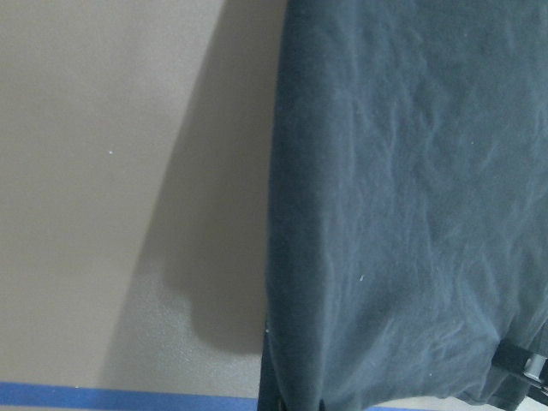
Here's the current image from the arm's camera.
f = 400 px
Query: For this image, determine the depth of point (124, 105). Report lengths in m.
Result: approximately 0.145 m
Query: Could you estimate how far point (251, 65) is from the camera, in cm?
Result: approximately 16.1 cm
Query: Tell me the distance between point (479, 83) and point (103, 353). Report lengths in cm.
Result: approximately 23.0 cm
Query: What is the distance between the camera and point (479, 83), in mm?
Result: approximately 217 mm
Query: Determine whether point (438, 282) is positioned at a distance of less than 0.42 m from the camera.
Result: yes
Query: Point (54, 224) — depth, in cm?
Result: approximately 14.5 cm
